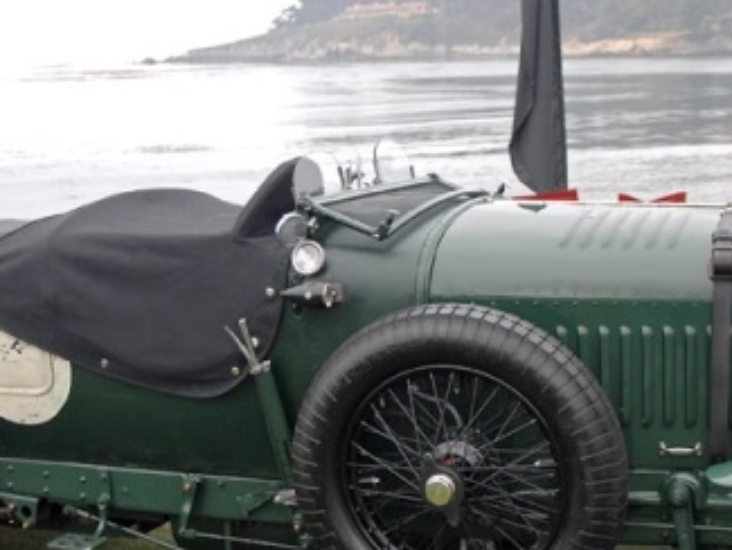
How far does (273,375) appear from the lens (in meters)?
4.31

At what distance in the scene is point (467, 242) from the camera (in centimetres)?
426

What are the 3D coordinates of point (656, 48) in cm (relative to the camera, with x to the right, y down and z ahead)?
(1445, -1125, 7256)

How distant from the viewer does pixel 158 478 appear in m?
4.54

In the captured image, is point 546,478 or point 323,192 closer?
point 546,478

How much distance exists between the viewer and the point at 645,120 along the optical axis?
36755mm

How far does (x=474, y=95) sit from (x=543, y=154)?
45870 millimetres

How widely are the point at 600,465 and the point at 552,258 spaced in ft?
2.37

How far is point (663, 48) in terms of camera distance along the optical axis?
72.1m

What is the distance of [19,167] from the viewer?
33.0 meters

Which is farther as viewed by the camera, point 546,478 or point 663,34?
point 663,34

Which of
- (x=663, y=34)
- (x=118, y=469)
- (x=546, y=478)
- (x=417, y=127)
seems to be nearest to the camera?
(x=546, y=478)

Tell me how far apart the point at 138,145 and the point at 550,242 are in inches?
1418

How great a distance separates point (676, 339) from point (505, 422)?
1.77ft

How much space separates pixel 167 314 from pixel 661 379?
1466 mm

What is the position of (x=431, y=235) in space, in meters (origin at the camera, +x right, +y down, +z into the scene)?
(0.19, -0.12, 4.30)

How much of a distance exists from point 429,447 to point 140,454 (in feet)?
3.48

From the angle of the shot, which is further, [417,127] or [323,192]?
[417,127]

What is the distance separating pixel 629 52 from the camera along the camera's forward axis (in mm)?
76832

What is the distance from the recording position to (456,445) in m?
3.93

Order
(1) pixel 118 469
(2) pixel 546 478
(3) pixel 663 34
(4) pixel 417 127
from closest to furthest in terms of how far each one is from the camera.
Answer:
(2) pixel 546 478
(1) pixel 118 469
(4) pixel 417 127
(3) pixel 663 34

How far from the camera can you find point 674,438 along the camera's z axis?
4.05m

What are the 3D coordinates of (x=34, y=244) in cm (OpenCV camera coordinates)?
(-103, -9, 461)
